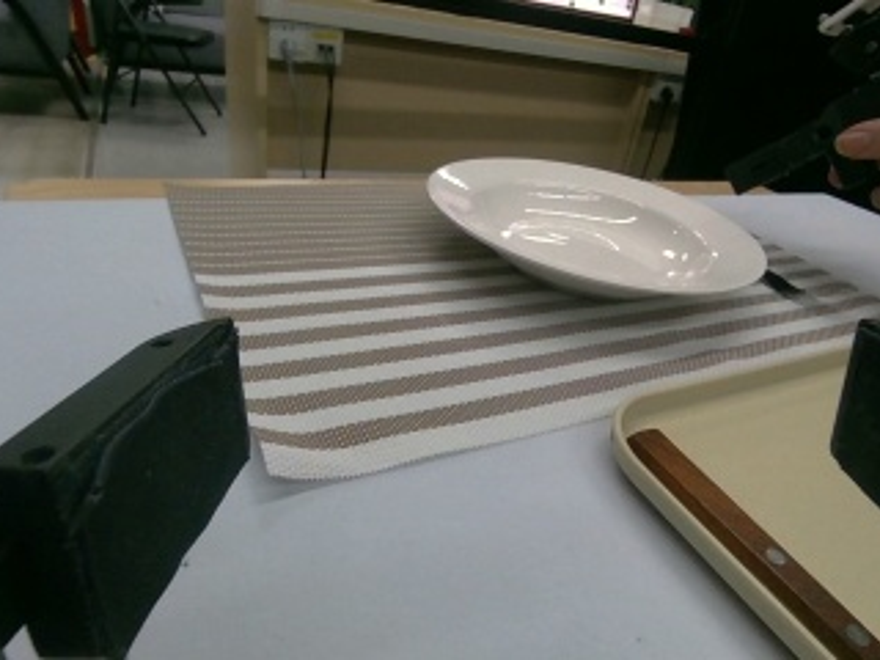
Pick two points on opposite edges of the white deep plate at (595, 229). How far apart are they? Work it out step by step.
Actual size ≈ 19.6 cm
Edges: (431, 191), (759, 273)
Size in the image = √((759 - 431)² + (273 - 191)²) = 338 px
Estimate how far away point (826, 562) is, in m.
0.199
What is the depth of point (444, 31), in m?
1.526
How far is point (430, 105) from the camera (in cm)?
163.0
